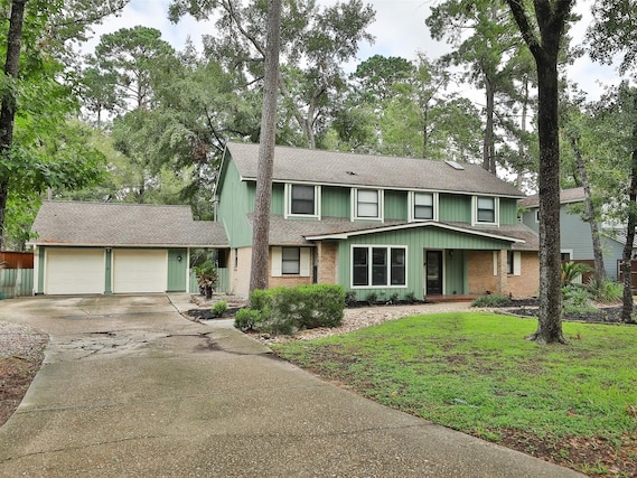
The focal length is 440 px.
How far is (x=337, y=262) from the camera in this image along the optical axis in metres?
16.4

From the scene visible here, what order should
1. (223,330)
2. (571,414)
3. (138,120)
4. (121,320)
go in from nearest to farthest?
(571,414) < (223,330) < (121,320) < (138,120)

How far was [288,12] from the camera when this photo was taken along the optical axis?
1159 inches

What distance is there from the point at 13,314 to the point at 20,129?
8.21 m

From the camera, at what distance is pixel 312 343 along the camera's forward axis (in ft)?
29.2

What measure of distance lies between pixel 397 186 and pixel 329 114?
1517 cm

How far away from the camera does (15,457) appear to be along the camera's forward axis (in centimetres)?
360

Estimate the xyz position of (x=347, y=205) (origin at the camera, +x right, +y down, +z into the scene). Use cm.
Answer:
(125, -144, 1908)

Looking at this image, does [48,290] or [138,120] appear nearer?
[48,290]

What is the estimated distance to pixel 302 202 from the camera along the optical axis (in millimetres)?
18322

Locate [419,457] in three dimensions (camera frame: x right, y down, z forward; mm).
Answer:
(824, 1787, 3645)

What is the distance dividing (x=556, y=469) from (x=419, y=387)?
2178 mm

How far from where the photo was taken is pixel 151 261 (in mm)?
21269

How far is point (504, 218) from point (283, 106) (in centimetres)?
1594

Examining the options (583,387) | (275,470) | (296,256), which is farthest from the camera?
(296,256)

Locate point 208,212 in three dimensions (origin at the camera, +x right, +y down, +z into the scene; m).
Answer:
(-7.89, -1.93, 31.82)

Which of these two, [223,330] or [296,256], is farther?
[296,256]

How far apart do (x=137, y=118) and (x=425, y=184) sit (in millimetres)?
19200

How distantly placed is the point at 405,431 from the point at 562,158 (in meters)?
18.9

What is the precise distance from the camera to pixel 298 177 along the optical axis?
18179mm

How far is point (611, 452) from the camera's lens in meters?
3.75

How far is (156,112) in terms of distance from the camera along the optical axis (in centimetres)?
2684

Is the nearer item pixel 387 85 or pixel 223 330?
pixel 223 330
